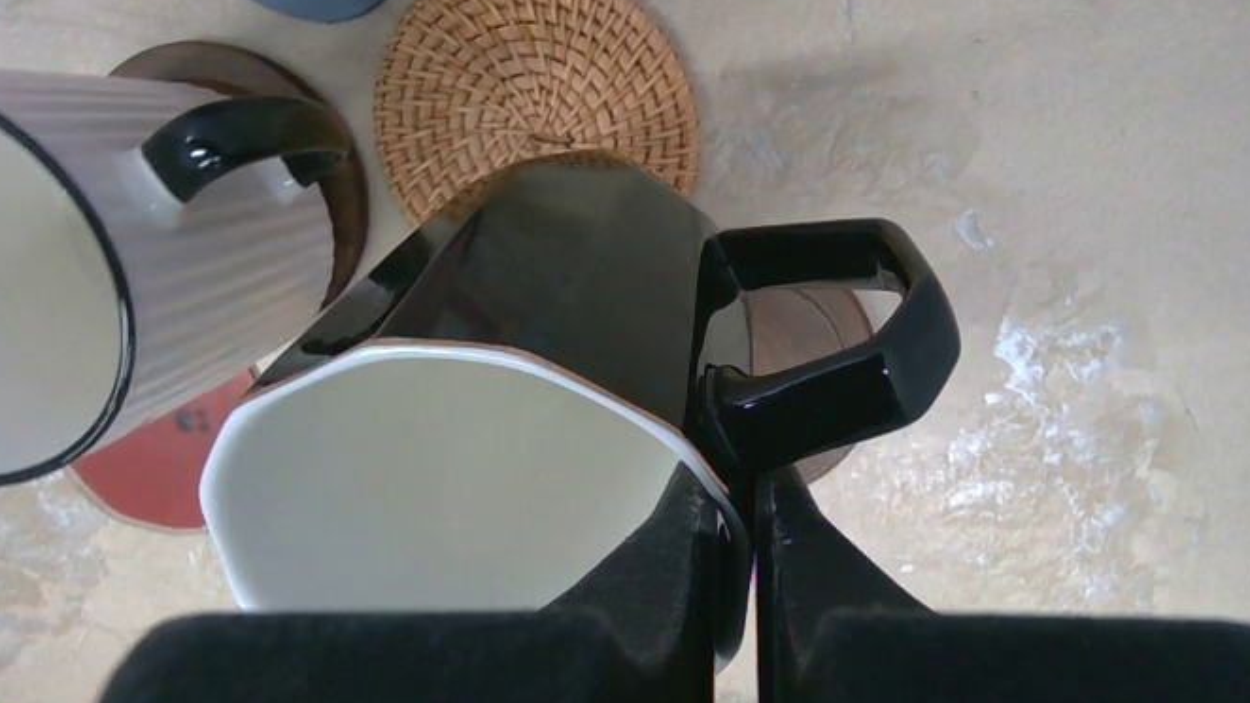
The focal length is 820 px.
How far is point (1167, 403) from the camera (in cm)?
27.8
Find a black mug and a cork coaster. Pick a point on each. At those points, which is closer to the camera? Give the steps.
Black mug: at (556, 269), depth: about 12.6 cm
Cork coaster: at (537, 87), depth: about 24.3 cm
Compare the depths: 12.6 < 24.3
Closer to the camera: black mug
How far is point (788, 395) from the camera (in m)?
0.120
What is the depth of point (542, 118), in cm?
24.6
